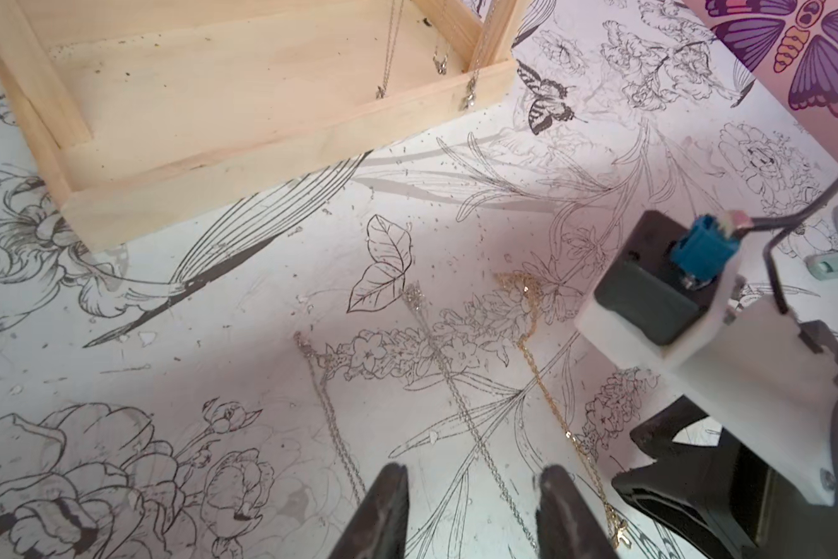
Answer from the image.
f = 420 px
What's the lateral misalignment of the stand seen at column 257, row 67 relative to the jaws in millimetres? 158 left
How far to go forward till I'm level with the stand seen at column 257, row 67 in millimetres? Just the number. 268
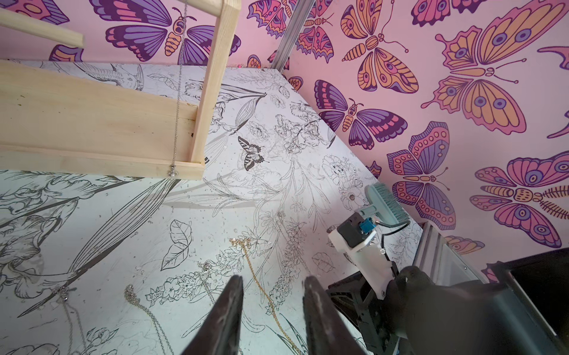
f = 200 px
What's the lateral misalignment of the jewelry display stand seen at column 92, row 117 relative to the jaws in millimetres? 297 left
How far to go forward till I'm level with the jewelry display stand seen at column 92, row 117 in millimetres? Just the number. 267
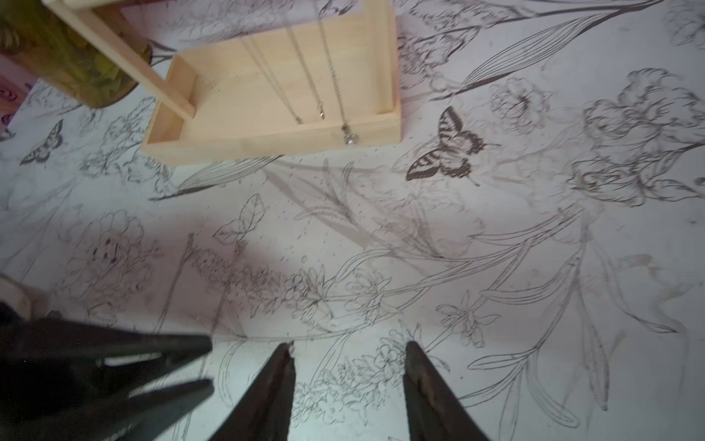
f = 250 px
What's the lateral misalignment of the base board seen at column 267, row 100 relative to the jaws in millimetres? 108 left
How far to go forward till I'm level with the base board seen at column 267, row 100 in millimetres? Just the number. 295
